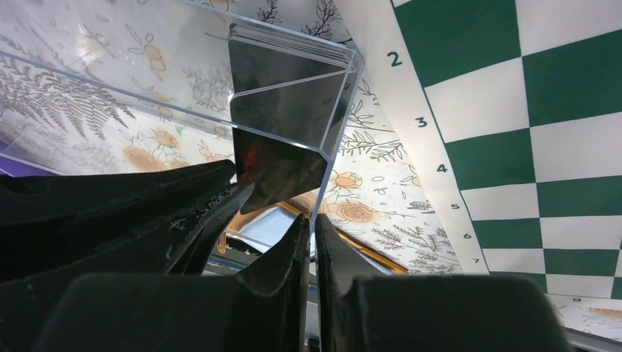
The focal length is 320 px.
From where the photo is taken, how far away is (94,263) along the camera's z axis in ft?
0.249

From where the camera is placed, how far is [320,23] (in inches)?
5.24

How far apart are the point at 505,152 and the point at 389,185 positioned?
0.069 metres

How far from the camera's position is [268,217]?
27.7cm

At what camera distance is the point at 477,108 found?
5.57 inches

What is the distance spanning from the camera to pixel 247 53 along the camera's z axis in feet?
0.495

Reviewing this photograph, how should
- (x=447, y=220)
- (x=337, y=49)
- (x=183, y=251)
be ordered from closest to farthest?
(x=183, y=251), (x=337, y=49), (x=447, y=220)

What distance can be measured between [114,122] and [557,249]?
1.075 feet

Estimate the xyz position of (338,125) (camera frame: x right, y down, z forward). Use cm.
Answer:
(1.2, -2.6, 15.3)

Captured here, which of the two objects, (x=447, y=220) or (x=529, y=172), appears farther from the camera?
(x=447, y=220)

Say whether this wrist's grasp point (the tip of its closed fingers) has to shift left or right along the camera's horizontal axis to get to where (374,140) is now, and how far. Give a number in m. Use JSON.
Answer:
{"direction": "right", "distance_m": 0.035}

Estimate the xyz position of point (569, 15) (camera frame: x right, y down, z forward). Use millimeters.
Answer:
(85, -55, 105)

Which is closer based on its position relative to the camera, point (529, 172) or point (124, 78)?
point (529, 172)

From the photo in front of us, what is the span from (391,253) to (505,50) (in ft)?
0.650

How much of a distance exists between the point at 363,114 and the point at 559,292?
0.221 metres

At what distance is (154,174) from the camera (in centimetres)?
11.1

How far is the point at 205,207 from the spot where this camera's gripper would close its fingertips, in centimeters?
5.2

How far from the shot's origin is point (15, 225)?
0.071 m

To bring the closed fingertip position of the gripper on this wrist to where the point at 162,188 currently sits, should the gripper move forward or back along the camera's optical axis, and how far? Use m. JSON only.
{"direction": "back", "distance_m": 0.040}

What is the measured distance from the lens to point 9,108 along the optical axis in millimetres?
274

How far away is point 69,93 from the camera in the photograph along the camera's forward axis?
0.748 feet

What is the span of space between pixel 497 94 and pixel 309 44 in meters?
0.084

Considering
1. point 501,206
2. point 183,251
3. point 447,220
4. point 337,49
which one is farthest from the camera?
point 447,220

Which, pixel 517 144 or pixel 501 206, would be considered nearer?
pixel 517 144

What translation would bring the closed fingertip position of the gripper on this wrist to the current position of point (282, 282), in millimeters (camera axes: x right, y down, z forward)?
(-6, 5, -79)

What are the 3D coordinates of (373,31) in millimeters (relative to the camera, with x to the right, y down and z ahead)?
(24, -60, 128)

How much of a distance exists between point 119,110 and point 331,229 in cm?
19.5
